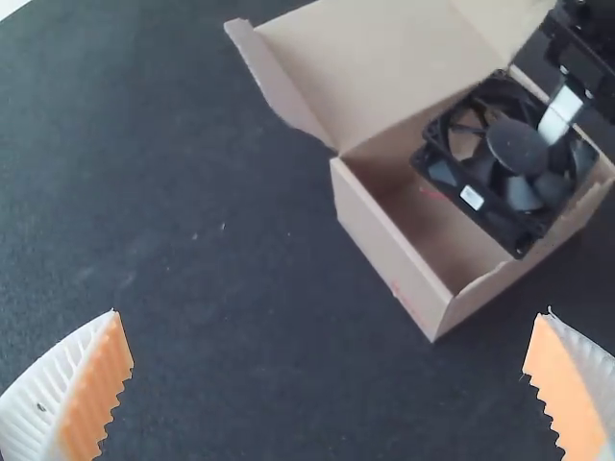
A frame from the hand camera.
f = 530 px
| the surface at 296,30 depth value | 15 inches |
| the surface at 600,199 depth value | 15 inches |
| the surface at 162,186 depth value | 18 inches |
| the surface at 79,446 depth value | 4 inches |
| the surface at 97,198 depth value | 18 inches |
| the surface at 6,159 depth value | 20 inches |
